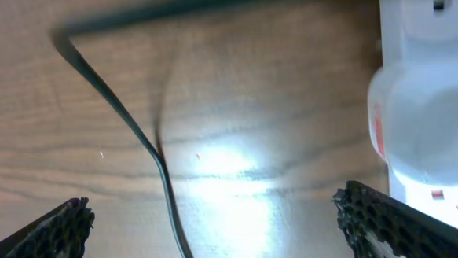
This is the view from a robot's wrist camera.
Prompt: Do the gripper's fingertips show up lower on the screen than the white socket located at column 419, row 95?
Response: Yes.

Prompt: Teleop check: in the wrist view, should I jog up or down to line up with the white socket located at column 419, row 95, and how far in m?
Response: 0.041 metres up.

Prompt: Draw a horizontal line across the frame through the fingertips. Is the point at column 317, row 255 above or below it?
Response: Below.

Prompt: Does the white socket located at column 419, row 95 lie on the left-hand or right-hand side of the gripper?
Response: Right.

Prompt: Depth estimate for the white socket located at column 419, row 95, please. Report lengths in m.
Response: 0.089 metres.

